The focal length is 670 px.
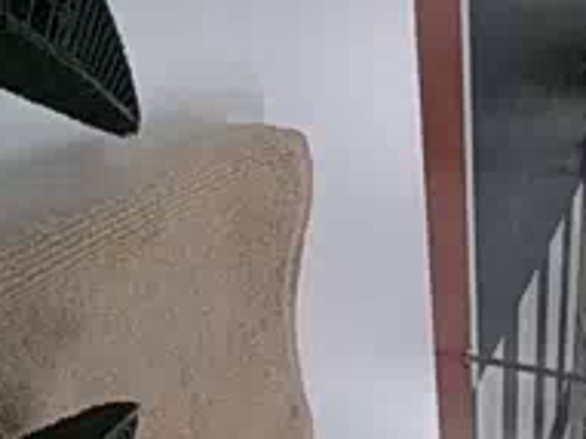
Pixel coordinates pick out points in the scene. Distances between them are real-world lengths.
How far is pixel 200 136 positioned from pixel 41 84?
10.6 cm

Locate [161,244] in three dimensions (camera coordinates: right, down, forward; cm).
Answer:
(-5.2, 1.0, 27.7)

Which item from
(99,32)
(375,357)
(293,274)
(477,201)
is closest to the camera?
(99,32)

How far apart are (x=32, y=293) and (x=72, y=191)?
0.164ft

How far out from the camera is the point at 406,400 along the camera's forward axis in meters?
0.54

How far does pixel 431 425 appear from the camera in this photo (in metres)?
0.59

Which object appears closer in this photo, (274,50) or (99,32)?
(99,32)

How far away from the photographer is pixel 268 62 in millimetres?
345

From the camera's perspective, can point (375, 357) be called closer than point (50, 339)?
No

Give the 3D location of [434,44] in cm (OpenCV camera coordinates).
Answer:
(53.7, -65.8, 250.3)

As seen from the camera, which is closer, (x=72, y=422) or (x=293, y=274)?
(x=72, y=422)

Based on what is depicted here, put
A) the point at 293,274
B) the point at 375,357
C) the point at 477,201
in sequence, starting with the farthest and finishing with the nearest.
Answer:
the point at 477,201, the point at 375,357, the point at 293,274

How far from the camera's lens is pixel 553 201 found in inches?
184.74

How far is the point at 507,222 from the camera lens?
3616 millimetres

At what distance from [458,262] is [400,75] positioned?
257.4 cm

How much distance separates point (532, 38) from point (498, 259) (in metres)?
1.33

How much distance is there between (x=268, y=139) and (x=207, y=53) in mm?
47

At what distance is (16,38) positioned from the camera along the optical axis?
183 mm

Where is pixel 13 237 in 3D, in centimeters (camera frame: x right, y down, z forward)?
(-9.1, 0.7, 23.3)

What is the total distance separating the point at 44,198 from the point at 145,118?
54 millimetres

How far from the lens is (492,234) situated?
11.022 feet

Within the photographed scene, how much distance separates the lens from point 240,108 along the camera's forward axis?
13.08 inches

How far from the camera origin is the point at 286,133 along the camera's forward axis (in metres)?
0.34
